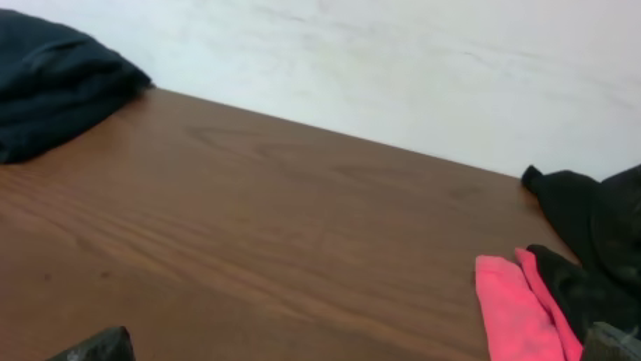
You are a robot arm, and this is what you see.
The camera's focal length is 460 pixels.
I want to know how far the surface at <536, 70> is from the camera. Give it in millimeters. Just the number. 521
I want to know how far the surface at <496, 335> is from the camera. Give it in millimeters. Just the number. 330
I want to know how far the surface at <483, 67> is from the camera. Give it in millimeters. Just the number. 539
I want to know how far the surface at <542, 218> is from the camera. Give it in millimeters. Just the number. 499
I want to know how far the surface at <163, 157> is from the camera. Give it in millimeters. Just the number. 515
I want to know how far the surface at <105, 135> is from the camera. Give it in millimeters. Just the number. 545
